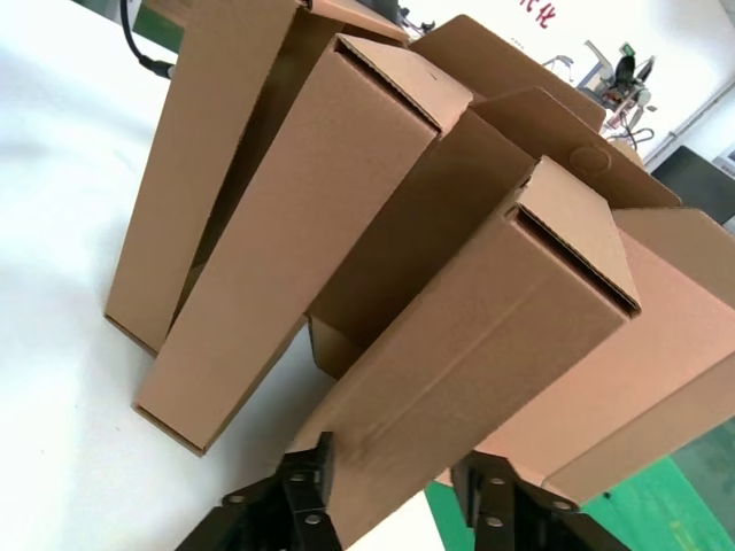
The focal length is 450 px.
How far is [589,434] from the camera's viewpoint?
1.343 ft

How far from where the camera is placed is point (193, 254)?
0.260 metres

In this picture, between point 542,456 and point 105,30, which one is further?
point 105,30

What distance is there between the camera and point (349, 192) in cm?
17.9

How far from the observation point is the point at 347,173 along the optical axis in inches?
6.95

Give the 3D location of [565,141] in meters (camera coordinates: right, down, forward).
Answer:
(0.134, -0.094, 0.306)

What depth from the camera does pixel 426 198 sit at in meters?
0.365

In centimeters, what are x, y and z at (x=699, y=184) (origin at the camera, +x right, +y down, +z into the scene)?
(461.7, -132.1, 622.3)

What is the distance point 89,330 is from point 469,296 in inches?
10.15

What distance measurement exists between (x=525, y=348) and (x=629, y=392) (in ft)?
0.908

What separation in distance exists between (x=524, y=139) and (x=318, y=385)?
25.0 centimetres

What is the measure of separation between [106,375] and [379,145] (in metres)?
0.229

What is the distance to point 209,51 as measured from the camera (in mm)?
208

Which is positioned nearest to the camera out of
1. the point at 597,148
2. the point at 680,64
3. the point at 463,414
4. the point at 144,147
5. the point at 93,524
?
the point at 463,414

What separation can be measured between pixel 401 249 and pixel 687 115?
25.882 ft

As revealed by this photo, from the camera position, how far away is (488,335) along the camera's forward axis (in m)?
0.168

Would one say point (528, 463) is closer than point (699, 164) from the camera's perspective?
Yes

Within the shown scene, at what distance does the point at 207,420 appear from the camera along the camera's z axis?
10.24 inches

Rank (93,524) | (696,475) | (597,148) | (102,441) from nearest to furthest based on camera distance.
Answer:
(93,524) → (102,441) → (597,148) → (696,475)

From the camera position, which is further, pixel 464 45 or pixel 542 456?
pixel 542 456

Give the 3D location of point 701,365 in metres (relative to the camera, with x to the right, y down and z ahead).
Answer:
(0.266, 0.070, 0.357)

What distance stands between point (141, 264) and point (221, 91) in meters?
0.123

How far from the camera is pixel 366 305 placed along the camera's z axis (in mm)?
420
